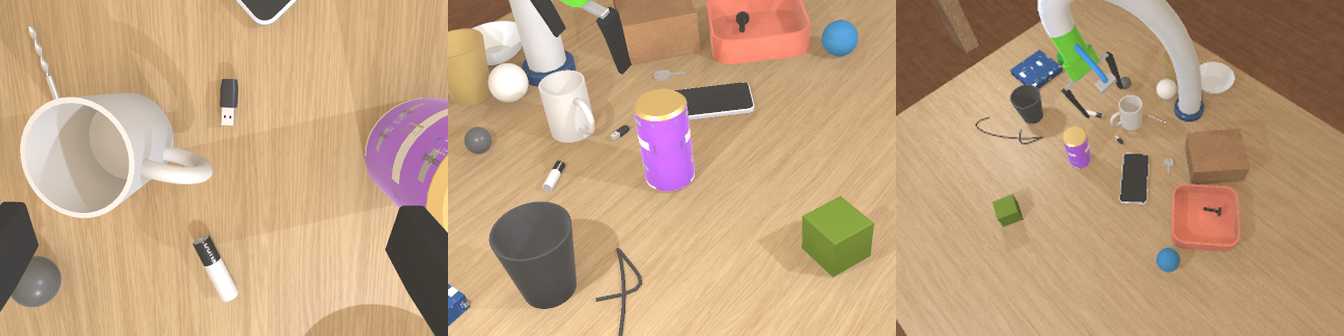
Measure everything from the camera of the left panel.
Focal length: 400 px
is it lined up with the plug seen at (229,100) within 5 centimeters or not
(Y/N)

Y

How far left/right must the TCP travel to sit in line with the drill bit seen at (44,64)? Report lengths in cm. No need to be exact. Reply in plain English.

Roughly 12 centimeters left.

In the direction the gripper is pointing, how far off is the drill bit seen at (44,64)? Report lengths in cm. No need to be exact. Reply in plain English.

19 centimeters ahead.

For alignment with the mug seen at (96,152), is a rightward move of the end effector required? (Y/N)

N

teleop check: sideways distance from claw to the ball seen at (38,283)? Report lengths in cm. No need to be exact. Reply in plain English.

Should be 13 centimeters left.

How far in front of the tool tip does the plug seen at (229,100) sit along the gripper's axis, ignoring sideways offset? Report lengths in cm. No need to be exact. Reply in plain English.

Something like 15 centimeters.

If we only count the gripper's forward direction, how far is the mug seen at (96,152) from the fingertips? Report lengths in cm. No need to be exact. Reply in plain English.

Still 16 centimeters.

